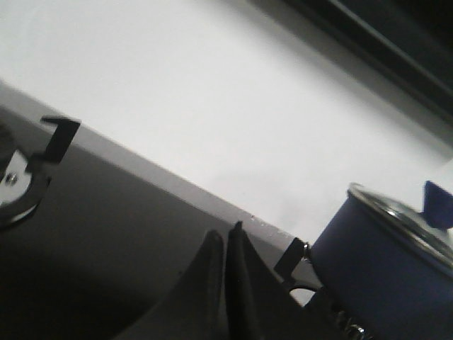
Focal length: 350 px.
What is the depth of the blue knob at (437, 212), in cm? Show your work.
Actual span ≈ 4.2 cm
Edges: (437, 185), (437, 228)
Apparent span = 228 - 185 = 43 px
Distance from the camera = focal length · actual span / apparent span = 350 · 4.2 / 43 = 34.2 cm
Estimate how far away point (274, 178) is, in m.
0.598
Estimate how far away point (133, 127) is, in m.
0.544
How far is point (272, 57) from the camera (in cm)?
53.6
